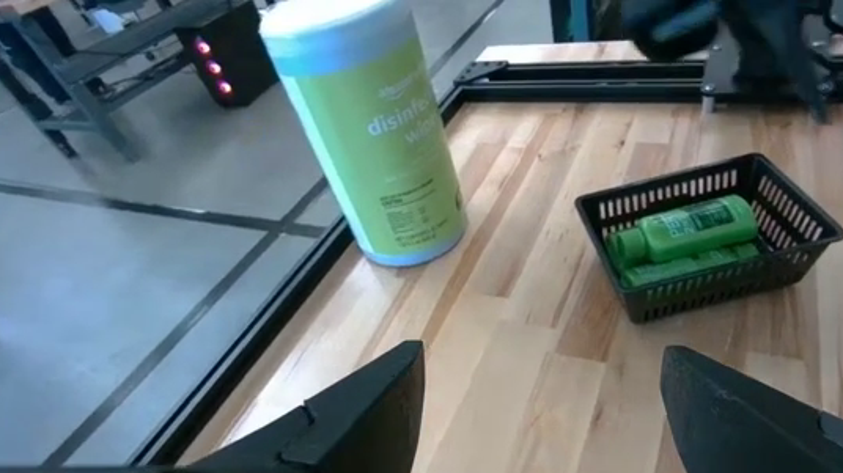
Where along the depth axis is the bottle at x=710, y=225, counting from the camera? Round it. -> Roughly 37 centimeters.
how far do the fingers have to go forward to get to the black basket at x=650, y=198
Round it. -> Roughly 32 centimeters.
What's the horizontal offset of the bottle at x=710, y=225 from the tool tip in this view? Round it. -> Right 14 centimeters.
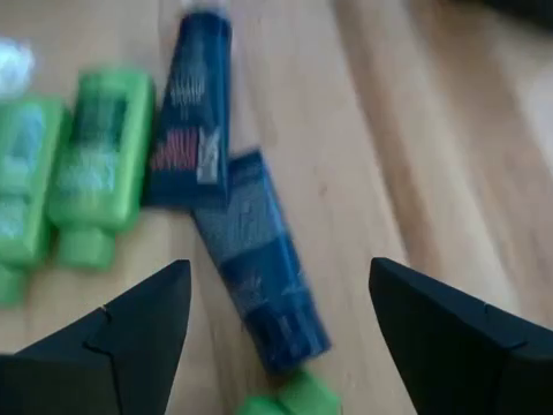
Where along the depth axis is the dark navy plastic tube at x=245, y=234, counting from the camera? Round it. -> Roughly 16 centimeters.
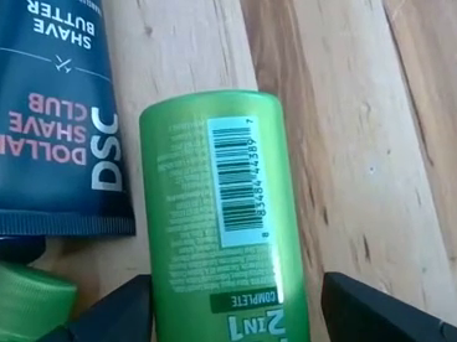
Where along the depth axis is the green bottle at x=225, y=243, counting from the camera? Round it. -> Roughly 9 centimeters.
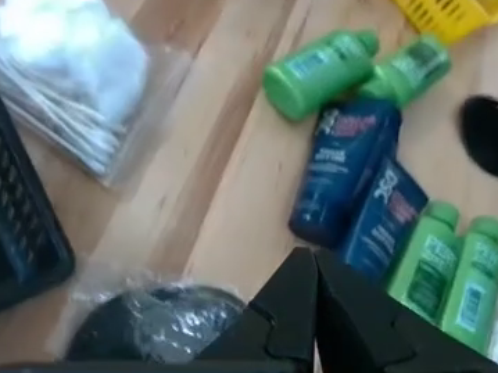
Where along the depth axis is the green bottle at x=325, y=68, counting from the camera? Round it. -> Roughly 28 centimeters.
